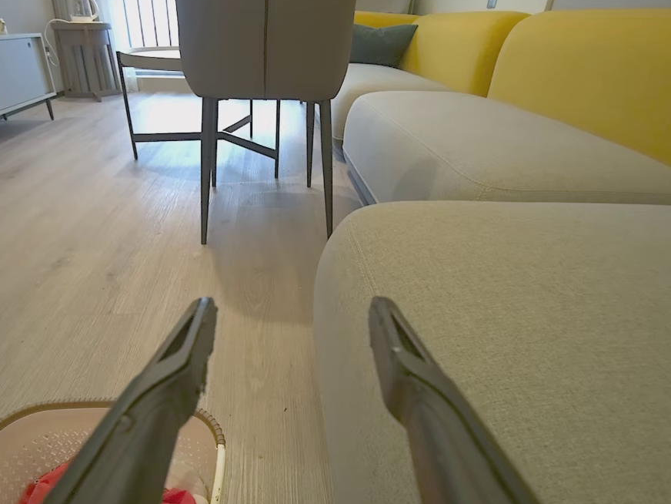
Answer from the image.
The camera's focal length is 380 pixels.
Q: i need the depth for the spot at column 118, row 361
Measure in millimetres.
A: Approximately 681 millimetres.
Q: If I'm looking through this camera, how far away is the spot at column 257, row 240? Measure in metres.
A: Approximately 1.117 metres.
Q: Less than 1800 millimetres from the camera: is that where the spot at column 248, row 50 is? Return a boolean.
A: True
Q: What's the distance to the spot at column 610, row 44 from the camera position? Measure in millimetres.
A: Approximately 1179 millimetres.
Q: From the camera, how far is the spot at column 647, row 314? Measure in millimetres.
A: Approximately 355 millimetres.
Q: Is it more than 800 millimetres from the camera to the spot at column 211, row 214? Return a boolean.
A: True
